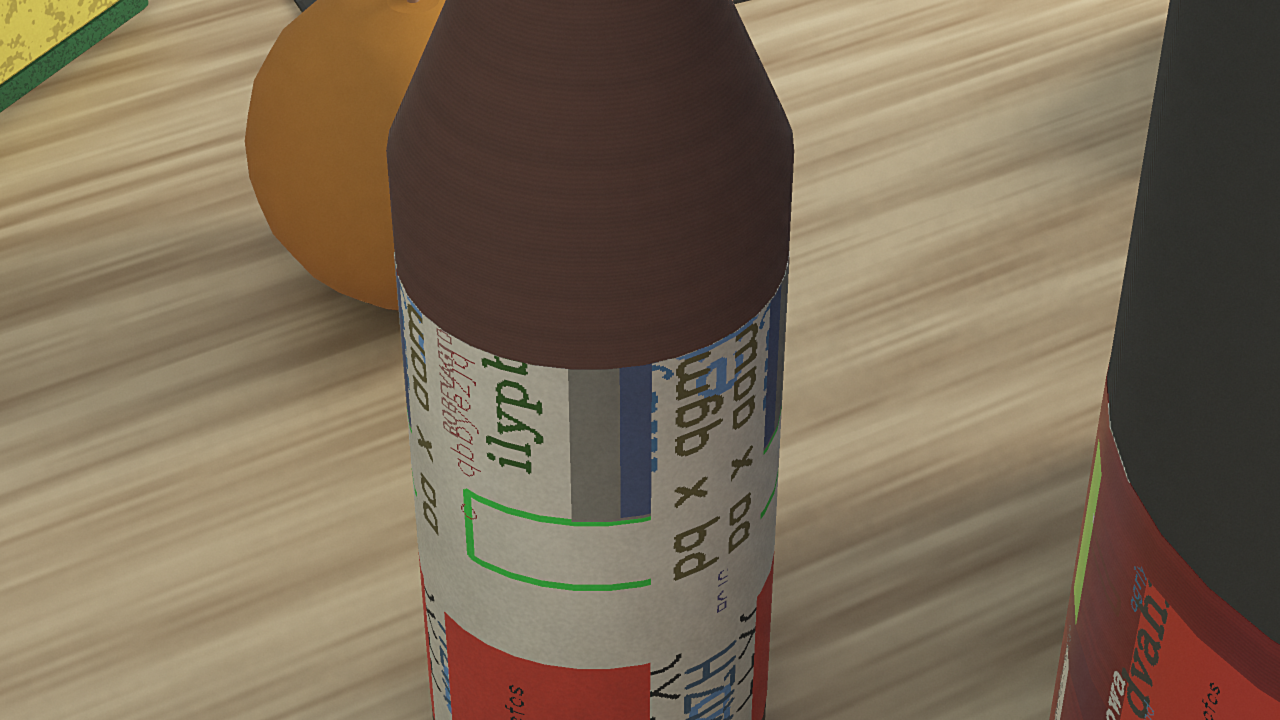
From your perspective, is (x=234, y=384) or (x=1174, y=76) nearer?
(x=1174, y=76)

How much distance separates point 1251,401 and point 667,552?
14.9cm

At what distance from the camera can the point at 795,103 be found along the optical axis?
0.555 m

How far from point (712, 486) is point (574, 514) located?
0.067 ft

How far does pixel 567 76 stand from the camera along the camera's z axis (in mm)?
294

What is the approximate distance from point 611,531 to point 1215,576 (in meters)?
0.133

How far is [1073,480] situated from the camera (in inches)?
17.83

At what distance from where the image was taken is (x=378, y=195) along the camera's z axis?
45.1 centimetres

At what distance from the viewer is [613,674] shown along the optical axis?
35.0cm

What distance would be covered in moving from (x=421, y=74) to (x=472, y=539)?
0.231 ft

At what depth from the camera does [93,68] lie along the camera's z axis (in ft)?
1.859

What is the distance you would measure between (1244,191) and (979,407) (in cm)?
28.1

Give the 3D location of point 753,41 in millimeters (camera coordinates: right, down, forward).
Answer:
(28, -78, 576)

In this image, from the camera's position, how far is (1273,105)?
18.4 cm

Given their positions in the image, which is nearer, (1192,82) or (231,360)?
(1192,82)

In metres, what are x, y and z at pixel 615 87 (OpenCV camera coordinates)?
(-0.003, -0.034, 0.295)

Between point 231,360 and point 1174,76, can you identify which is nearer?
point 1174,76

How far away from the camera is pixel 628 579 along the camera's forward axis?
0.338 metres

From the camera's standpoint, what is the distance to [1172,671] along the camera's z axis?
222 millimetres

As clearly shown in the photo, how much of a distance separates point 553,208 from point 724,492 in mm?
58

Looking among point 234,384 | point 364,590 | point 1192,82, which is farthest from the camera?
point 234,384

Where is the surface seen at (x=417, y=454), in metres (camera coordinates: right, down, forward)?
(-0.033, 0.014, 0.345)

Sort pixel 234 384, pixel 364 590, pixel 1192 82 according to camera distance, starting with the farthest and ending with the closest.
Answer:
1. pixel 234 384
2. pixel 364 590
3. pixel 1192 82
